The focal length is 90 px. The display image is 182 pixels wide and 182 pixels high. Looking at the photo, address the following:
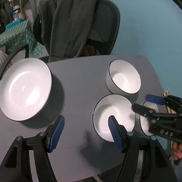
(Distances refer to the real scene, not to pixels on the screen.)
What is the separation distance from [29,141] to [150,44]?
20.43 inches

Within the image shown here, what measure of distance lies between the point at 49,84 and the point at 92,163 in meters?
0.225

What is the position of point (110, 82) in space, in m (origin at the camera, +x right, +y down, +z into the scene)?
(0.049, -0.020, 0.212)

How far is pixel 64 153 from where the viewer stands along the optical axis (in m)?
0.159

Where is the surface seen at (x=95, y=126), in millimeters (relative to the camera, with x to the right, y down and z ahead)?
(12, 81, 182)

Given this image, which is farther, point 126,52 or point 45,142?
point 126,52

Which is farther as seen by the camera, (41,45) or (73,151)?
(41,45)

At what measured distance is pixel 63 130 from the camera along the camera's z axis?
180mm

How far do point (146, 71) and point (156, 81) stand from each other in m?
0.083

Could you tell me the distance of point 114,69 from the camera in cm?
24.4

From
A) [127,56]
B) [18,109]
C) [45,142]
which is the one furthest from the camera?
[127,56]

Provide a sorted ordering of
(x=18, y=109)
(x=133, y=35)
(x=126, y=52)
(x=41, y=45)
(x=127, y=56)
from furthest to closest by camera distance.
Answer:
(x=41, y=45) > (x=126, y=52) > (x=133, y=35) > (x=127, y=56) > (x=18, y=109)

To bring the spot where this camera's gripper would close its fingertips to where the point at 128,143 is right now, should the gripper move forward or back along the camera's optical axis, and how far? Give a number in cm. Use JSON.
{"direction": "back", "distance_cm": 6.8}

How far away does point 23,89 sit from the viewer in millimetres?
173

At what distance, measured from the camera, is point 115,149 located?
189 millimetres

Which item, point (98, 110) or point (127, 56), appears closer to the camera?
point (98, 110)

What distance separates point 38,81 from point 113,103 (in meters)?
0.194

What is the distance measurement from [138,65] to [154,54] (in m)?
0.126

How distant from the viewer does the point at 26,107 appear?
0.534 ft

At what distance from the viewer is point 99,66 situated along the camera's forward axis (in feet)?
0.862

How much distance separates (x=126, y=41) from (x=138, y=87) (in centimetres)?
40.7

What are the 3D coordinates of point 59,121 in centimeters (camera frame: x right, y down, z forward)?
(-3.6, 3.5, 8.9)

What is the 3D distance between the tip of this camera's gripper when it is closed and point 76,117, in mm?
78

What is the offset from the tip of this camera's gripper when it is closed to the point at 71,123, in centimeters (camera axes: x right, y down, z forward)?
(-3.9, 3.7, 6.2)

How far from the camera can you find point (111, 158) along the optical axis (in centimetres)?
17.7

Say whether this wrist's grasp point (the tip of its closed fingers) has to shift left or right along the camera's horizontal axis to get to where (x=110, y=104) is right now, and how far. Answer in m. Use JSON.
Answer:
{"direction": "right", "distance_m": 0.056}

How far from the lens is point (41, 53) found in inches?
37.21
